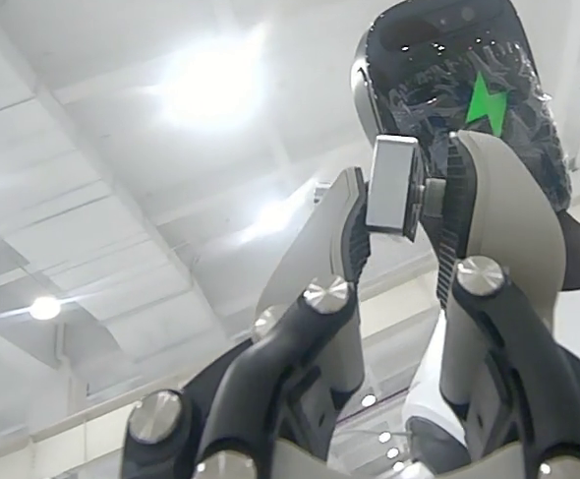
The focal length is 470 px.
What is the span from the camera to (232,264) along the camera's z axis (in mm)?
4534

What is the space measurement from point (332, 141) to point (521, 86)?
3.448 m

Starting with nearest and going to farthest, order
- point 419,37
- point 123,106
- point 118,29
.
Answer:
point 419,37 → point 118,29 → point 123,106

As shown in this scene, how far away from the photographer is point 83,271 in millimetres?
4274

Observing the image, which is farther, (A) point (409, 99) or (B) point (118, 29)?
(B) point (118, 29)

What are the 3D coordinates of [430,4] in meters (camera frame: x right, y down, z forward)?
(0.111, -0.185, 0.338)

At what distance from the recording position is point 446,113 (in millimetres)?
341

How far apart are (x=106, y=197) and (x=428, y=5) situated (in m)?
3.721

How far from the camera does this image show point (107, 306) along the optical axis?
4586 millimetres

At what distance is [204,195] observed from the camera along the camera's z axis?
3981 mm

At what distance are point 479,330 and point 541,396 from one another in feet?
0.057

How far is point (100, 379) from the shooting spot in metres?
5.062

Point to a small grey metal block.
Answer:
[393,186]

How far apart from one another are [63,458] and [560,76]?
17.703ft

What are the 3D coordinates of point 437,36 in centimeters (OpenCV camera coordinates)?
(11.7, -15.8, 33.9)

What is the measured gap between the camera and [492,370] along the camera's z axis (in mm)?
80

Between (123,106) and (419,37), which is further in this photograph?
(123,106)

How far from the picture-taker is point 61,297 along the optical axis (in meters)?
4.477
